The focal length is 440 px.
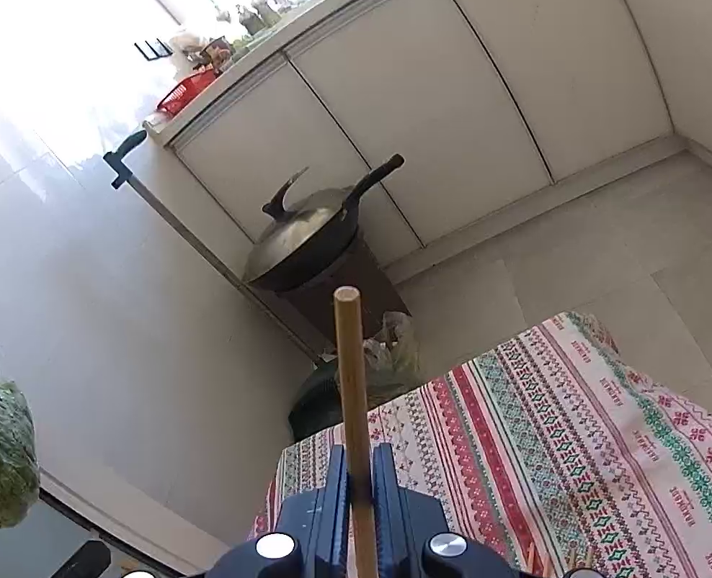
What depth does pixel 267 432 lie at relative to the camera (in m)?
0.936

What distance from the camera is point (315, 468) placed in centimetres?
55.4

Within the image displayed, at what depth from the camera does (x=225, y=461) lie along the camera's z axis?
789 millimetres

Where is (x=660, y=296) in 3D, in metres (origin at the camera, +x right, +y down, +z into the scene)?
(0.592, -0.005, 0.721)

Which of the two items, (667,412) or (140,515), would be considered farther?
(140,515)

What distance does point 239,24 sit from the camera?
1396 mm

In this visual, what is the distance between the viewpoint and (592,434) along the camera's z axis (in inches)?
13.95

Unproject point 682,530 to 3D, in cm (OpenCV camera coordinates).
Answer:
(25.9, 17.9, 23.9)

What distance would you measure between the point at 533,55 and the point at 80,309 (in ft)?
3.578

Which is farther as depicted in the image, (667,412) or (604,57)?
(604,57)

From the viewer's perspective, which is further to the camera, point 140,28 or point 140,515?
point 140,28

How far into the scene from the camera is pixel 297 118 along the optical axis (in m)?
1.041

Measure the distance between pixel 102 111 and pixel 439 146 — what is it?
0.846 meters

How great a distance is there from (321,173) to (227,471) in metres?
0.748

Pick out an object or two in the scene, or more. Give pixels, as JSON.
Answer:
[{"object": "bamboo chopstick", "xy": [352, 373]}]

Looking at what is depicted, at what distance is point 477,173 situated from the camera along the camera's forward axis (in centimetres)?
108.8

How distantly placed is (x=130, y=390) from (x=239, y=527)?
0.329m

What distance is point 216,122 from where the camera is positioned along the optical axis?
105.6 cm
